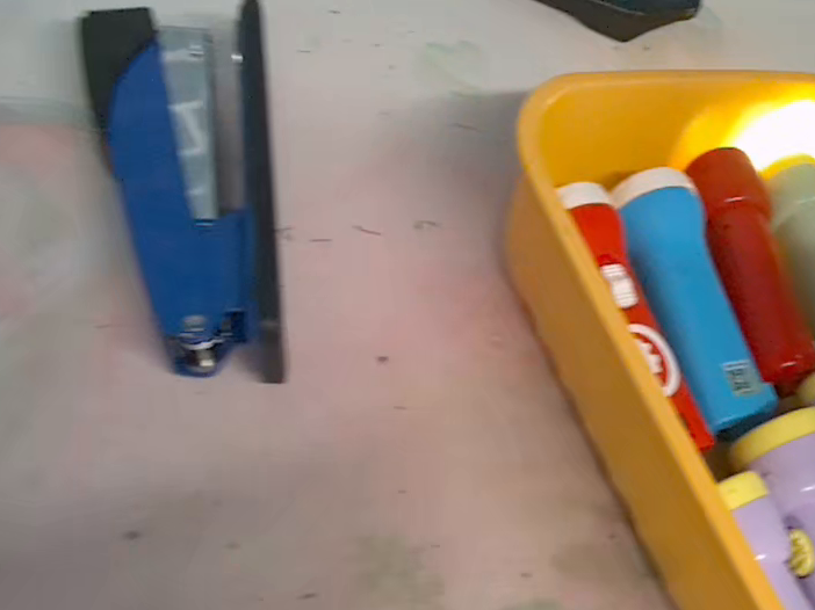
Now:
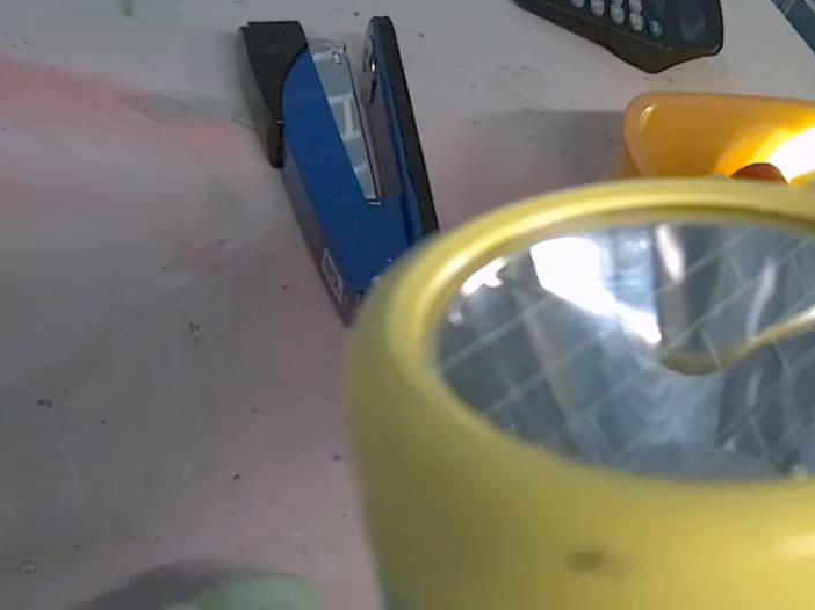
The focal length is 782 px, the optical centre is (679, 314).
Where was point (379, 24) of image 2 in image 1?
[246, 7]
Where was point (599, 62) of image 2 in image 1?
[559, 32]
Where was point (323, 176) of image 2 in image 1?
[149, 199]
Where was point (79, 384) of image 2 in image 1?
out of view
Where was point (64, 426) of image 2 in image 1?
out of view
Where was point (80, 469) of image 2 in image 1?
out of view
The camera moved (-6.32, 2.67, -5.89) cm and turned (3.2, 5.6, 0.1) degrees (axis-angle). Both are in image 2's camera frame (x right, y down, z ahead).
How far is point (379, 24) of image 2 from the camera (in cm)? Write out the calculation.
Match in image 1: (246, 7)
Lens distortion: small, but non-square pixels can throw off triangulation
Estimated depth ≈ 34.7 cm
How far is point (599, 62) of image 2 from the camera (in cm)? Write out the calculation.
Match in image 1: (559, 32)
Lens distortion: small, but non-square pixels can throw off triangulation
Estimated depth ≈ 51.8 cm
